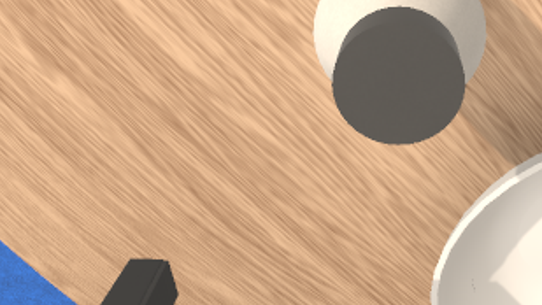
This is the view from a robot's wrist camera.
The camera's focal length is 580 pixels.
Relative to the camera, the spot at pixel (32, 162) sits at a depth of 322 millimetres.
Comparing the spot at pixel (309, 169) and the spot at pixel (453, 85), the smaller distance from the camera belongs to the spot at pixel (453, 85).
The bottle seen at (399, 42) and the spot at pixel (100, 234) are 263 millimetres apart.
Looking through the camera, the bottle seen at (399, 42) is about 121 millimetres away.
